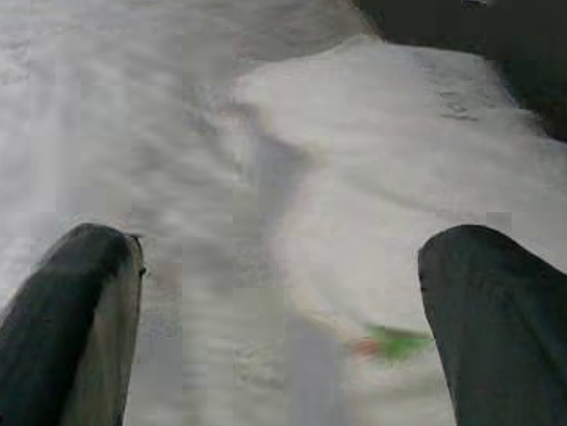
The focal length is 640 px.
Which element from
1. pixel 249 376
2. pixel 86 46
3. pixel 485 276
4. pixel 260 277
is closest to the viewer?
pixel 485 276

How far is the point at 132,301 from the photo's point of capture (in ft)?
0.316

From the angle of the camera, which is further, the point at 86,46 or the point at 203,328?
the point at 86,46

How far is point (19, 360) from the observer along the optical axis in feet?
0.209

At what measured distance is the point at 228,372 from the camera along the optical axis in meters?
0.546

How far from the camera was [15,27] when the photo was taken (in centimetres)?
100.4

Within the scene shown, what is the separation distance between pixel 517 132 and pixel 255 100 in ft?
0.879

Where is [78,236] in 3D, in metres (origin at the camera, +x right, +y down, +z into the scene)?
(-0.030, 0.004, 0.093)

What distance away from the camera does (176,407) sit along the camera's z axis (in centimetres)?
51.1

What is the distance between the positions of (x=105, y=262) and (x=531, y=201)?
0.460 m

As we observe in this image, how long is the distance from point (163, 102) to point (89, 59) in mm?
166

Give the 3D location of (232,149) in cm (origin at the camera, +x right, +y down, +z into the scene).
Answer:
(-6.5, -7.9, 81.0)

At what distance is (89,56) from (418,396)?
0.755 metres

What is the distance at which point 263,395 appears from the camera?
533 mm

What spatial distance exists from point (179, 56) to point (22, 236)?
453 mm

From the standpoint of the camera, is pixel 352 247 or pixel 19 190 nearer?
pixel 352 247

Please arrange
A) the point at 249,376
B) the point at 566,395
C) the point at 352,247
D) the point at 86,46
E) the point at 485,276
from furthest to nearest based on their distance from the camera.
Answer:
the point at 86,46 > the point at 249,376 > the point at 352,247 > the point at 485,276 > the point at 566,395

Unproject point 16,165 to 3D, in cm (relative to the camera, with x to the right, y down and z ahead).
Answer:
(-30.9, -5.5, 72.8)

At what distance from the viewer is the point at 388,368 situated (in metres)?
0.407

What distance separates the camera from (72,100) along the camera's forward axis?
85.2 cm

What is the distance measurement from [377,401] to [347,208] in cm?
15.3

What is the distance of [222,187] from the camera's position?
2.447ft

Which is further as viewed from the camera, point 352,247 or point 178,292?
point 178,292
